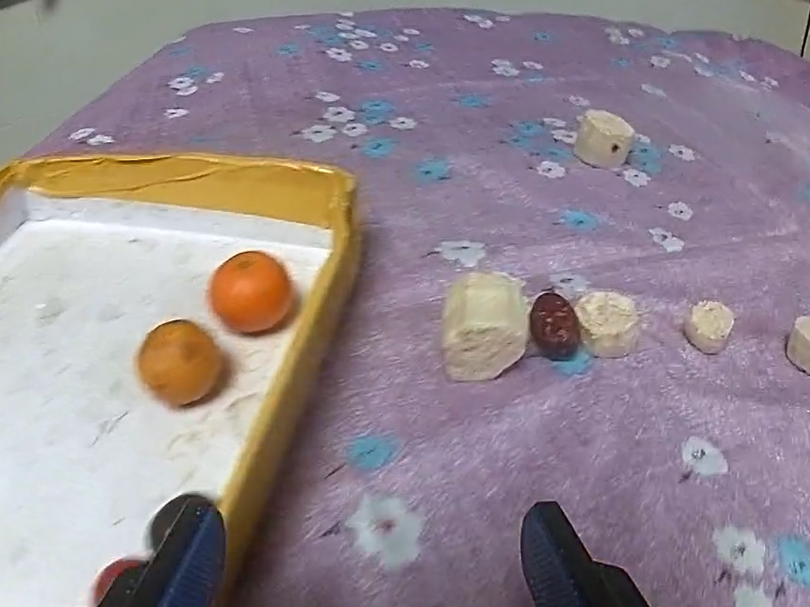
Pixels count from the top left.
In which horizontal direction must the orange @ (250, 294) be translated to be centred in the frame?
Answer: right
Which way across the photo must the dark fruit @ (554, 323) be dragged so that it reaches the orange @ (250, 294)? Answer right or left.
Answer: left
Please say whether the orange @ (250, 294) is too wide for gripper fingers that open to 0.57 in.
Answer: yes
